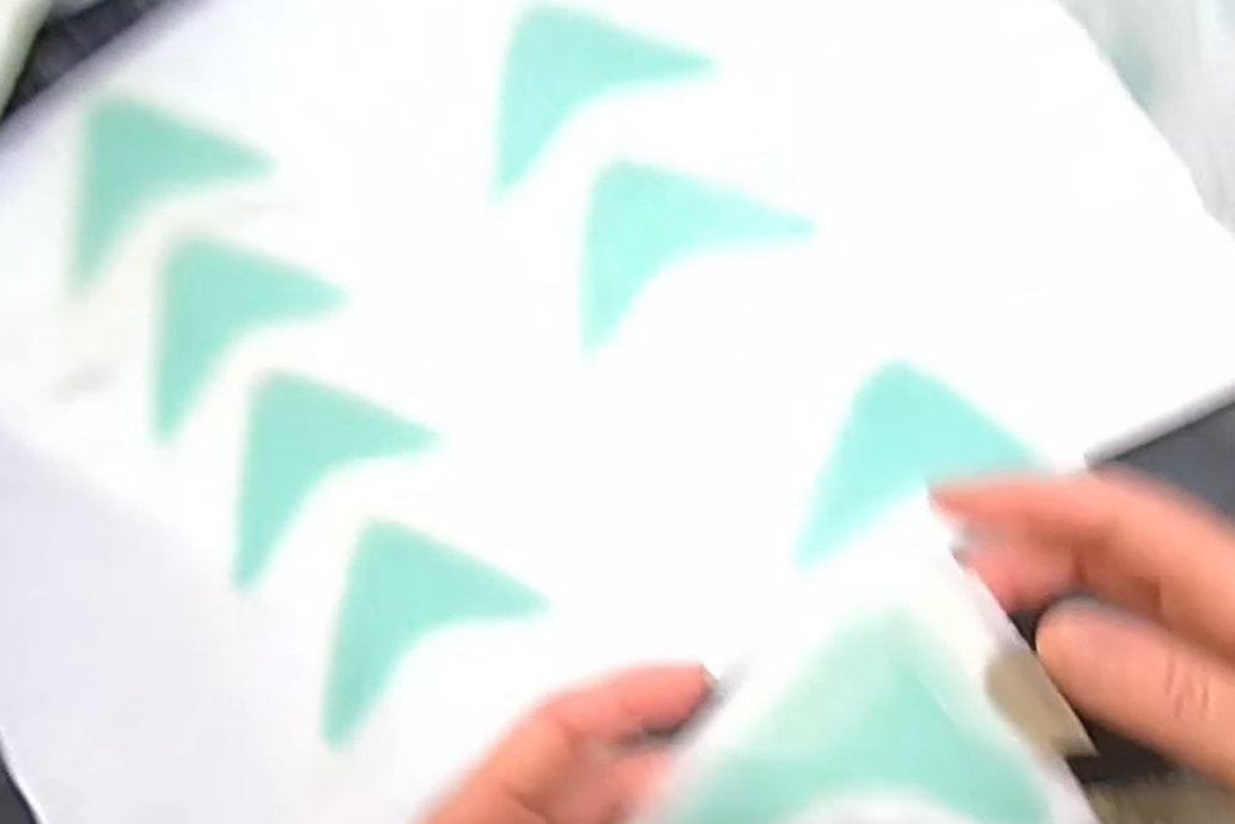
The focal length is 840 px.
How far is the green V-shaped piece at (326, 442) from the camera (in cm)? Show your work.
Edges: (237, 582), (432, 432)
Physical span ~ 11.1 cm
Apparent span = sqrt((432 - 237)**2 + (582 - 432)**2) = 246 px
Depth = focal length * physical span / apparent span = 840 * 11.1 / 246 = 37.9 cm
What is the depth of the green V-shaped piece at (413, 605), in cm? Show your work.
Edges: (324, 736), (542, 596)
Physical span ~ 11.4 cm
Apparent span = sqrt((542 - 324)**2 + (736 - 596)**2) = 259 px
Depth = focal length * physical span / apparent span = 840 * 11.4 / 259 = 37.0 cm
